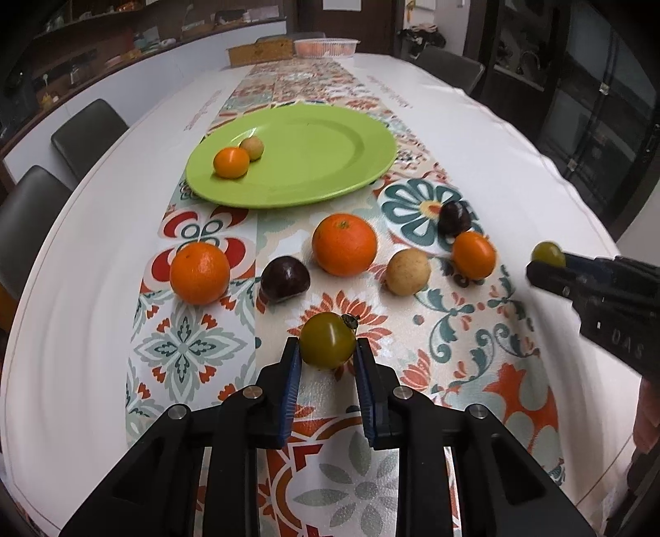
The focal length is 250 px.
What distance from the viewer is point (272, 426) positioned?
0.067m

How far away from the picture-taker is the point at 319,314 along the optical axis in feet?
0.388

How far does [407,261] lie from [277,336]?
0.087 m

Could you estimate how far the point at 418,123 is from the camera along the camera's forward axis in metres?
0.306

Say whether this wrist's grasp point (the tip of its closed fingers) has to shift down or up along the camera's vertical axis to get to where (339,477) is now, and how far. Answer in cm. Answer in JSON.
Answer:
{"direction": "down", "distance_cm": 6.5}

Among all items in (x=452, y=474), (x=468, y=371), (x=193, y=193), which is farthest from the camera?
(x=193, y=193)

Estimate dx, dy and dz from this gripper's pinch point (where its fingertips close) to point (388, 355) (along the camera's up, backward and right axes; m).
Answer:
(-0.007, -0.005, 0.035)

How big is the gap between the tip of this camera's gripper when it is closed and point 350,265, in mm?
48

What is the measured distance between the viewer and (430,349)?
0.137 metres

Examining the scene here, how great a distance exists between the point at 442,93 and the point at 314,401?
26.48 inches

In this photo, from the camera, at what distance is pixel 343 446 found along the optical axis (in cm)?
11.0

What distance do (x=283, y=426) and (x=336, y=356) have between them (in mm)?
47

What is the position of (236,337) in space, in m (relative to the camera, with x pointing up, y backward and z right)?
(-0.034, -0.143, -0.054)

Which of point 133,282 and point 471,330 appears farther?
point 133,282

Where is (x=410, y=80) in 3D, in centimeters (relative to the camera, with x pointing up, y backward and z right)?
(53.0, -49.0, 22.0)

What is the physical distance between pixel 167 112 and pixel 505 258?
2.344ft

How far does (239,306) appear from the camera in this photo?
154 mm

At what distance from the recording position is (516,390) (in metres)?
0.117

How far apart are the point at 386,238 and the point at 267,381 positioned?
0.134 m

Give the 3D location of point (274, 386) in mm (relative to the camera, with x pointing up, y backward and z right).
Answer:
(-38, -85, -19)

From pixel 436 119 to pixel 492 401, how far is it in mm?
399

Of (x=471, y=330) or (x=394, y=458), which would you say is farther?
(x=471, y=330)

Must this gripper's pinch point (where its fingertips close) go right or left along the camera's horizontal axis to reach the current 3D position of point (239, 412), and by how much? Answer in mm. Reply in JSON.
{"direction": "left", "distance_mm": 27}

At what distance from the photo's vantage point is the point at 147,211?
0.211 meters

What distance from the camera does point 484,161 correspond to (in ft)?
0.844

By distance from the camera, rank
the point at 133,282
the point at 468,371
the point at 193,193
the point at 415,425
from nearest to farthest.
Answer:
the point at 415,425 → the point at 468,371 → the point at 133,282 → the point at 193,193

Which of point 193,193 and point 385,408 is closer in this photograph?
point 385,408
